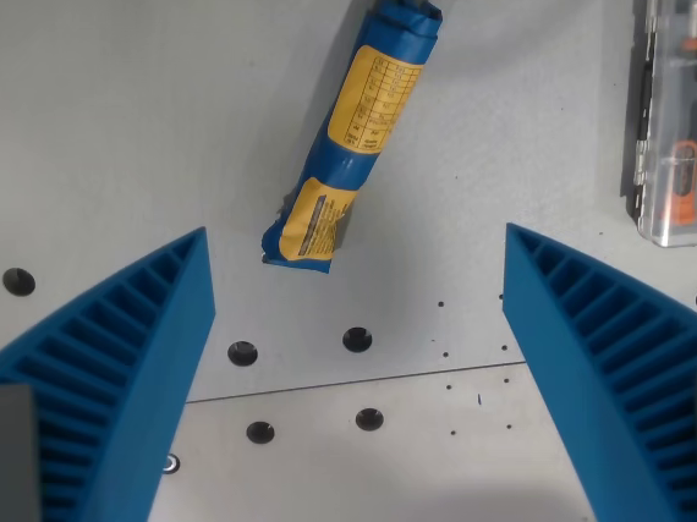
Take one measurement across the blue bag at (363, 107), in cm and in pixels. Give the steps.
Real size ~ 15.0 cm
Edge pixels: (289, 267), (414, 0)
Apparent size = sqrt((414 - 289)**2 + (267 - 0)**2) = 295 px
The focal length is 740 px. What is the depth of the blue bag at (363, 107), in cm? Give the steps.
Depth = focal length * real size / apparent size = 740 * 15.0 / 295 = 37.6 cm
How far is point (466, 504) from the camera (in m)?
0.511
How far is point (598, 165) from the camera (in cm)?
40.6
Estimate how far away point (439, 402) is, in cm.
47.4
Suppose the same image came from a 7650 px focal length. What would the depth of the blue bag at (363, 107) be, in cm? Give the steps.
Depth = focal length * real size / apparent size = 7650 * 15.0 / 295 = 389.0 cm
